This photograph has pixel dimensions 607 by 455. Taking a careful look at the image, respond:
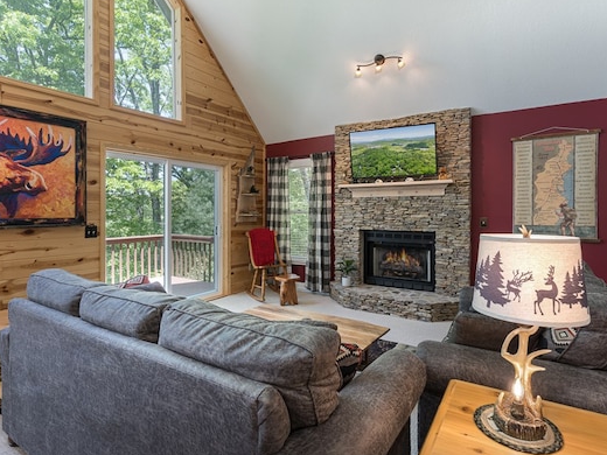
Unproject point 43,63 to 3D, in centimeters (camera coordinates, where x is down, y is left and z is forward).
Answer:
(-161, 254, 351)

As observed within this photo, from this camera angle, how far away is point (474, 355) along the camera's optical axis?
171 centimetres

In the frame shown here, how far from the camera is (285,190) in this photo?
5.96 meters

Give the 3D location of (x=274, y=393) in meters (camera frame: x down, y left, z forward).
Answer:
(0.43, 0.07, 0.93)

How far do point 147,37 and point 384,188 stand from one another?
362 centimetres

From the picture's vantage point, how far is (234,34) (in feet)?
15.7

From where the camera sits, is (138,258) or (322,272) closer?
(138,258)

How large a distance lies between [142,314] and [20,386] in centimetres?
102

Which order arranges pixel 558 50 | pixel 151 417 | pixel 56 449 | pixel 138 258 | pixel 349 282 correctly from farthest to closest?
pixel 349 282 > pixel 138 258 > pixel 558 50 > pixel 56 449 > pixel 151 417

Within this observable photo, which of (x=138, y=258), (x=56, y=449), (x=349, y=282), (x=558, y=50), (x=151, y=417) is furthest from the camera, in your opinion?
(x=349, y=282)

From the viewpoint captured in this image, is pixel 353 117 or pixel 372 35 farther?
pixel 353 117

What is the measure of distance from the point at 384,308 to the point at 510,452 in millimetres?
3535

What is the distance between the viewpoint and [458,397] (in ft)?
4.50

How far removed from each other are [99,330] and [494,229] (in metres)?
4.32

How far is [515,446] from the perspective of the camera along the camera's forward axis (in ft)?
3.55

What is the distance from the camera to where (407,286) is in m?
4.98

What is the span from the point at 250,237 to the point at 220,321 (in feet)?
13.6

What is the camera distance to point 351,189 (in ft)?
17.3

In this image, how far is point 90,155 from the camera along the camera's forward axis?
149 inches

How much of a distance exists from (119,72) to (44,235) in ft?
6.62

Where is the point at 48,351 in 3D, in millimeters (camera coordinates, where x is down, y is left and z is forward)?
(542, 1113, 1582)

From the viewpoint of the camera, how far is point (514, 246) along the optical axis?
1070mm

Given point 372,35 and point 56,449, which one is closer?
point 56,449
